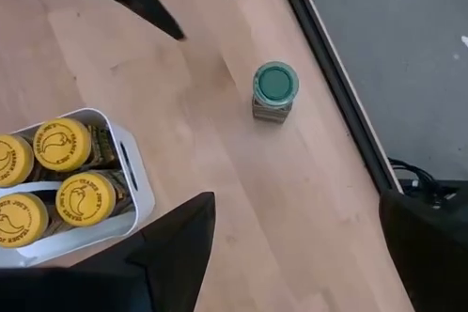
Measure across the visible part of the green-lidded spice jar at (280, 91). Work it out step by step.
True size ≈ 4.1 cm
Edge pixels: (254, 90), (296, 93)
Apparent size = √((296 − 254)² + (93 − 90)²) = 42 px
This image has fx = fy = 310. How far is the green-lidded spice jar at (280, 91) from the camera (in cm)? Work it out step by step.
Depth = focal length × true size ÷ apparent size = 310 × 4.1 ÷ 42 = 30.3 cm
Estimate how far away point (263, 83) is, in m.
0.297
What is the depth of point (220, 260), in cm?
38.8
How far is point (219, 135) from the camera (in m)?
0.397
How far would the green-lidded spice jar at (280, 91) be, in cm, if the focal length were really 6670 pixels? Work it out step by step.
Depth = focal length × true size ÷ apparent size = 6670 × 4.1 ÷ 42 = 651.1 cm
